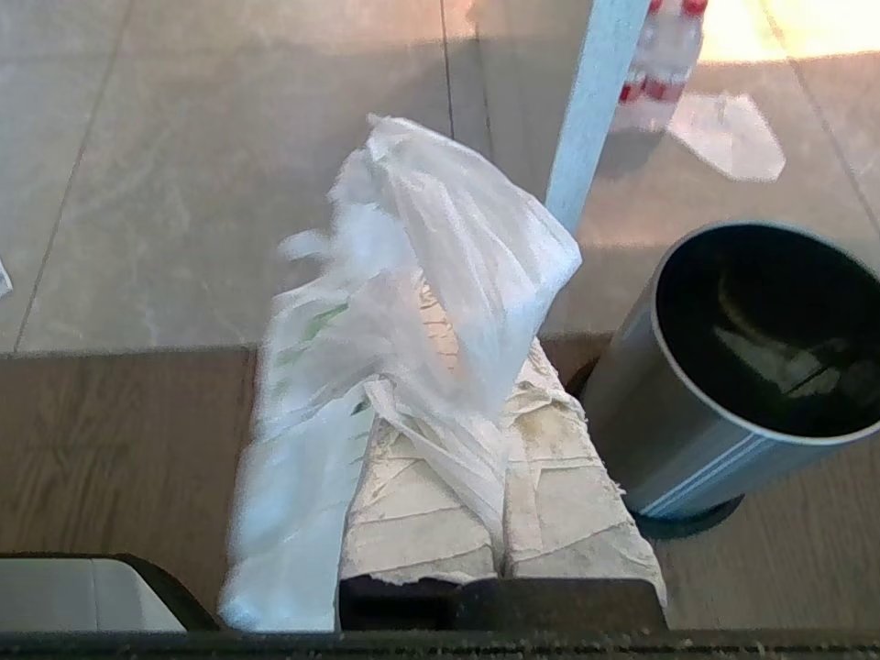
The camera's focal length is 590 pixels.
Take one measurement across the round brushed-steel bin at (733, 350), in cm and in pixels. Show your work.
Actual size ≈ 19.5 cm
Opposite edges: (676, 245), (797, 466)
Apparent size = √((797 - 676)² + (466 - 245)²) = 252 px
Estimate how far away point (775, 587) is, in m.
0.641
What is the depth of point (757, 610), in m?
0.630
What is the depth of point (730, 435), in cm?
43.5
